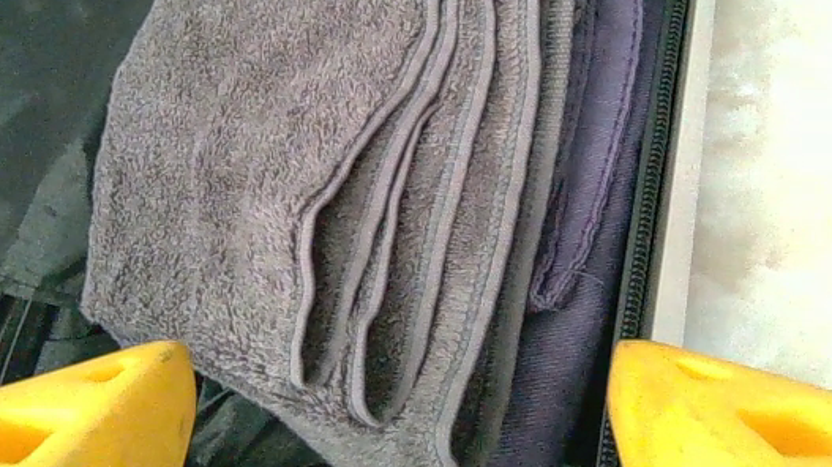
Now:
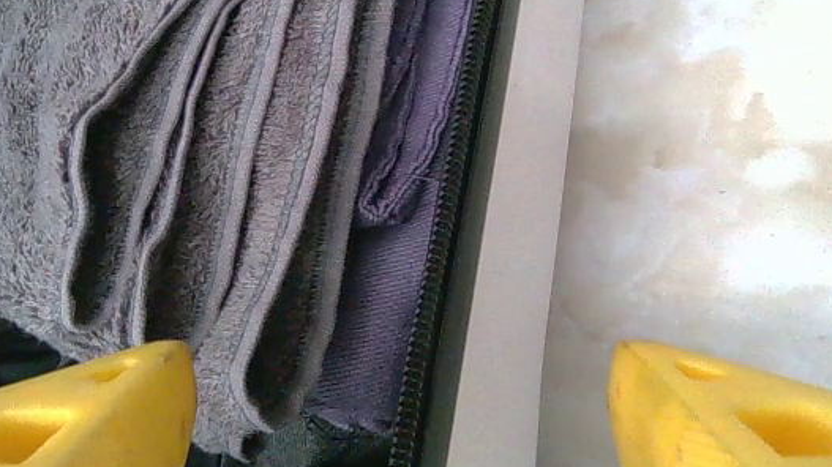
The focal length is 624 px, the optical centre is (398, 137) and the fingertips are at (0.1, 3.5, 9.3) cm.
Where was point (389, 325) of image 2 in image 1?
[550, 399]
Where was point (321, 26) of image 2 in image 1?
[501, 142]
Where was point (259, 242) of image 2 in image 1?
[450, 322]
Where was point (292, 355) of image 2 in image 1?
[472, 420]
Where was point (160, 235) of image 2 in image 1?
[374, 313]
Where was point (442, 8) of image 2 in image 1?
[592, 126]
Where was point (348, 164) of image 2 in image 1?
[521, 259]
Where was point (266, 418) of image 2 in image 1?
out of view
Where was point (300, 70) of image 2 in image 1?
[485, 178]
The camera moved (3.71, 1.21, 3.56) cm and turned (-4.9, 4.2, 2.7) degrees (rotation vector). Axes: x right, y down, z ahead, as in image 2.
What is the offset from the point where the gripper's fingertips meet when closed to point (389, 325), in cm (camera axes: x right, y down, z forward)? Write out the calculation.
Same point in image 1: (550, 399)
Lens distortion: small
With the camera's turn undone = (550, 399) rotated by (4.9, -4.2, -2.7) degrees = (509, 329)
Shift in x = 509 - 389 = 120 px
Pixels from centre = 509 - 398 = 111 px
Depth = (focal length * move right - pixels from centre * move ahead) / shift = (624 * 3.71 - 111 * 3.56) / 120 = (2315.04 - 395.16) / 120 = 1919.88 / 120 = 16.0 cm
Right of the camera = (x - centre x) * depth / focal length = (389 - 398) * 16.0 / 624 = -0.2 cm
Down from the camera = (y - centre y) * depth / focal length = (325 - 137) * 16.0 / 624 = 4.8 cm
From the fingertips = (right, down, depth) - fingertips = (-0.2, 4.8, 16.0) - (0.1, 3.5, 9.3) = (-0.3, 1.3, 6.7) cm
Is that point where the fingertips would close? no
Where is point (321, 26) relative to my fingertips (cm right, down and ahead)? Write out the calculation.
Same point in image 1: (501, 142)
Lens distortion: small
With the camera's turn undone = (501, 142) rotated by (4.9, -4.2, -2.7) degrees = (454, 85)
Shift in x = 454 - 321 = 133 px
Pixels from centre = 454 - 398 = 56 px
Depth = (focal length * move right - pixels from centre * move ahead) / shift = (624 * 3.71 - 56 * 3.56) / 133 = (2315.04 - 199.36) / 133 = 2115.68 / 133 = 15.9 cm
Right of the camera = (x - centre x) * depth / focal length = (321 - 398) * 15.9 / 624 = -2.0 cm
Down from the camera = (y - centre y) * depth / focal length = (26 - 137) * 15.9 / 624 = -2.8 cm
From the fingertips = (right, down, depth) - fingertips = (-2.0, -2.8, 15.9) - (0.1, 3.5, 9.3) = (-2.1, -6.3, 6.6) cm
Is that point where the fingertips would close? no
